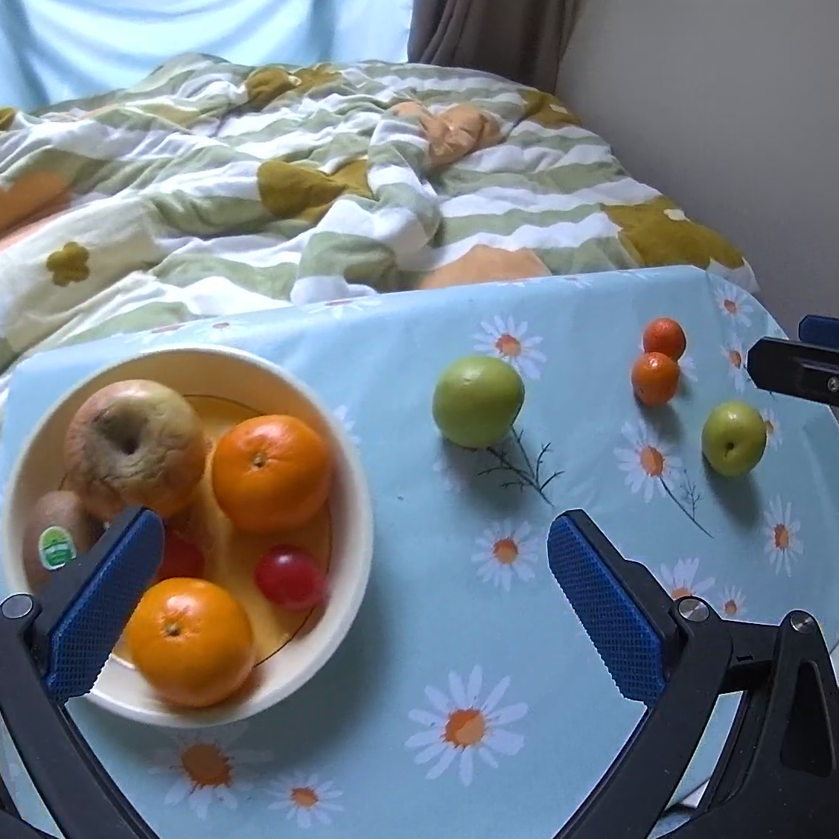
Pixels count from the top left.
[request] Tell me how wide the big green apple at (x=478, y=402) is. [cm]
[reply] roughly 4.8 cm
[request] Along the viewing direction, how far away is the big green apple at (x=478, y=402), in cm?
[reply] Approximately 23.0 cm.
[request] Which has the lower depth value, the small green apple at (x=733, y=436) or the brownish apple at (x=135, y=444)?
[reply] The brownish apple is the nearer one.
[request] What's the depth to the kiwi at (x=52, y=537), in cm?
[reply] The camera is 17.6 cm from the kiwi at (x=52, y=537).
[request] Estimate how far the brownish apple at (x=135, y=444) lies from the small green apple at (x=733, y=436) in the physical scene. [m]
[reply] Best guess: 0.356 m.
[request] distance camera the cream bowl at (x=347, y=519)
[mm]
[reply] The cream bowl at (x=347, y=519) sits about 212 mm away.
